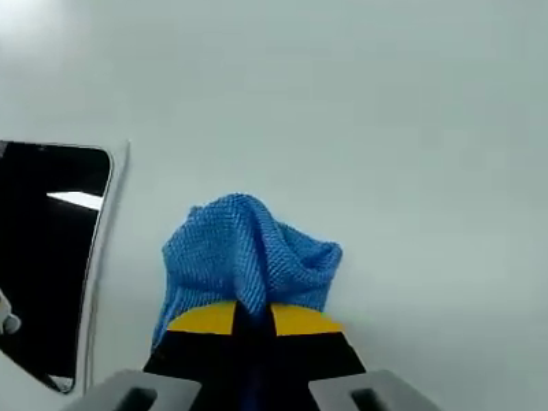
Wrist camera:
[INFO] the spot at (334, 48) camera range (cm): 17.2
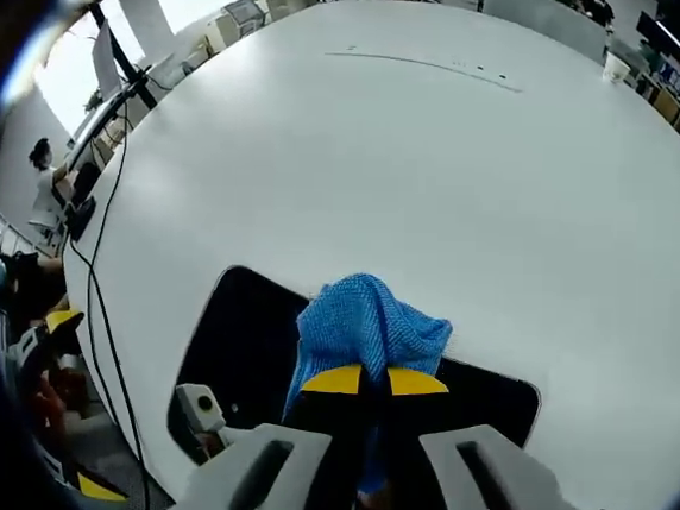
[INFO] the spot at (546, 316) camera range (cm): 11.7
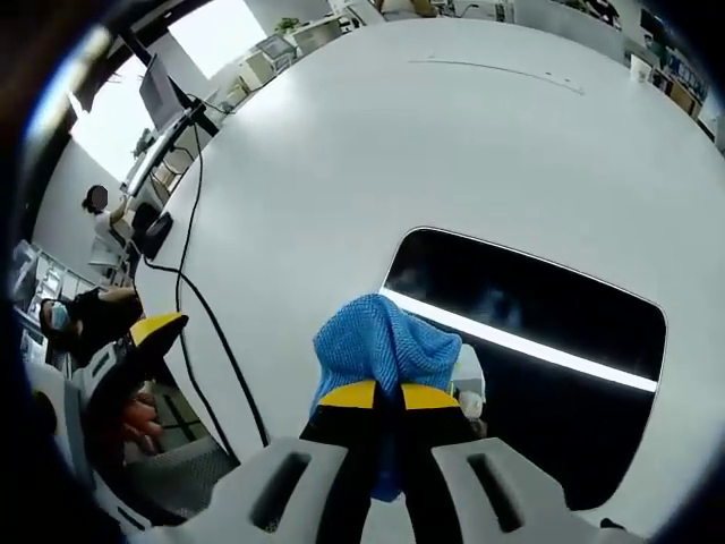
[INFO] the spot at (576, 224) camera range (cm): 12.8
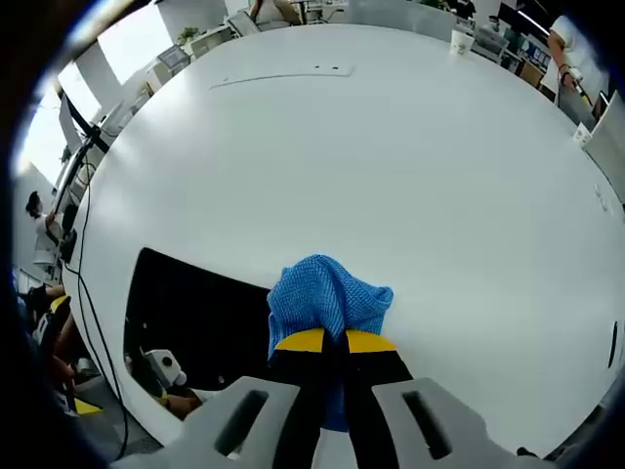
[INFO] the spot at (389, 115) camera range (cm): 19.8
